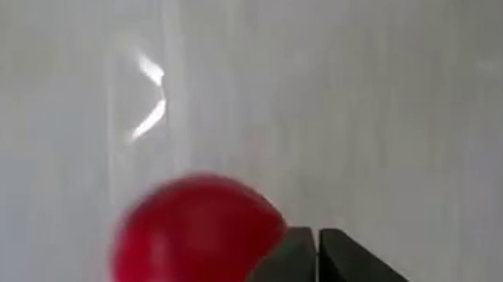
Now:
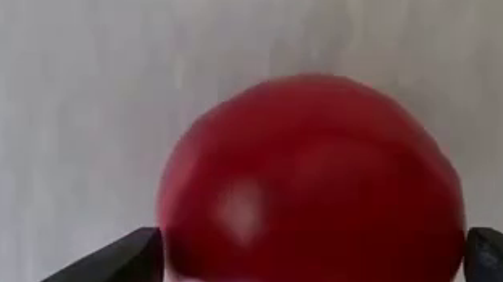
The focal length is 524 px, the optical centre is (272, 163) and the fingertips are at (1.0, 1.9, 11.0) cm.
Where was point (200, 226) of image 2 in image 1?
[136, 267]
